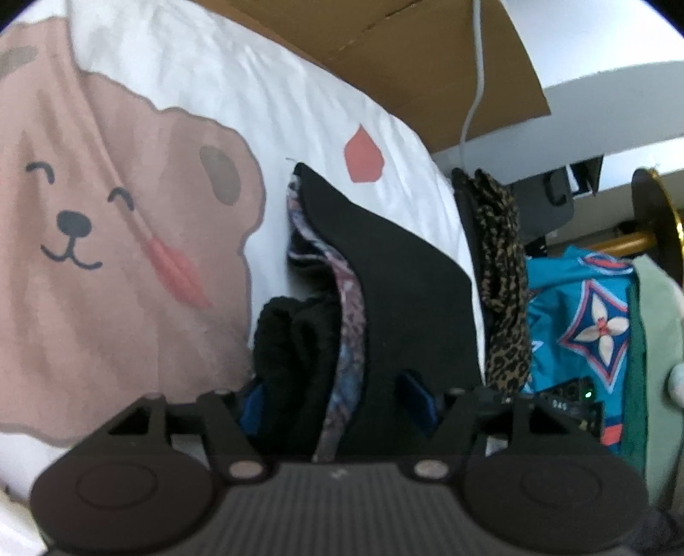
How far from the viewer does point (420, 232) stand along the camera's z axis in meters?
0.334

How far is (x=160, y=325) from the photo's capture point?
0.365 feet

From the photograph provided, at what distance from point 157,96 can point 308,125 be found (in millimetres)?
130

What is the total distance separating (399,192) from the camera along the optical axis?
0.312 metres

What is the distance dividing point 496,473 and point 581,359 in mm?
655

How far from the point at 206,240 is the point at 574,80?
0.464 meters

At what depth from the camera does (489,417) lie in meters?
0.083

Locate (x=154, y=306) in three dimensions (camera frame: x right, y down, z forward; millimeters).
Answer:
(-75, 2, 111)

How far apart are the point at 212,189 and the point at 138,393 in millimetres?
100

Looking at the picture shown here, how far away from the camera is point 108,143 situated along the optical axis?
9.8 cm

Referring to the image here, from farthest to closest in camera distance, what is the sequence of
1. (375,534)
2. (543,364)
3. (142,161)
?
(543,364)
(142,161)
(375,534)

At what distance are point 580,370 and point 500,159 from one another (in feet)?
1.466

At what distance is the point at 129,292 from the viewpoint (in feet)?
0.337

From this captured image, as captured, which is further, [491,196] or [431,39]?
[491,196]

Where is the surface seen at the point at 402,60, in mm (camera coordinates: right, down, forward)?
(62, -252, 259)

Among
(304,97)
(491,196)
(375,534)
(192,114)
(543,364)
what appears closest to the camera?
(375,534)

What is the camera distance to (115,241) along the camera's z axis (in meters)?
0.100

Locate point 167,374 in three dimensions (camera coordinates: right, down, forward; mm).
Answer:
(-69, 29, 110)

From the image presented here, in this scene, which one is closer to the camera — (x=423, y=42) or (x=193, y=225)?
(x=193, y=225)

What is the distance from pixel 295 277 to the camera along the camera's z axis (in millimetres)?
175

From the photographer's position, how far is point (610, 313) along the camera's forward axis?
461mm

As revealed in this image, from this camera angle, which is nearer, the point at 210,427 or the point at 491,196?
the point at 210,427

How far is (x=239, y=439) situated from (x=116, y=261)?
0.276ft
